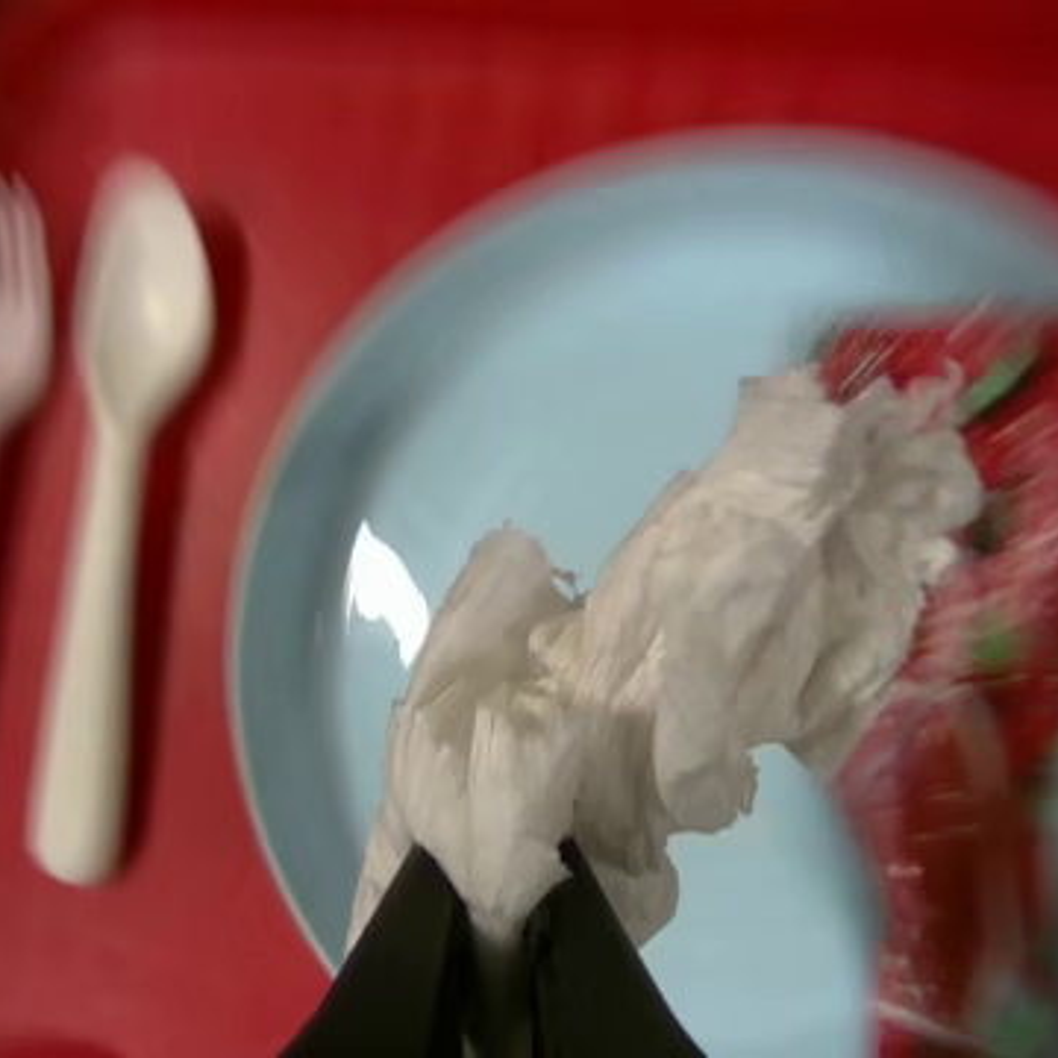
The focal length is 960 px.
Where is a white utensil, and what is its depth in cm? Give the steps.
Pixel: (145, 298)
Opposite edges: (94, 878), (158, 167)
Apparent size = √((158 - 94)² + (878 - 167)²) = 714 px
Actual size ≈ 15.8 cm
Distance from the camera = focal length · actual size / apparent size = 960 · 15.8 / 714 = 21.2 cm
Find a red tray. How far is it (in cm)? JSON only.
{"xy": [336, 119], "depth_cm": 20.9}
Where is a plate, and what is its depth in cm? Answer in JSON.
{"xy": [524, 386], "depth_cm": 19.1}
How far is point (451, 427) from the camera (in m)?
0.194
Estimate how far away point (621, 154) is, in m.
0.192
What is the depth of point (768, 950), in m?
0.174
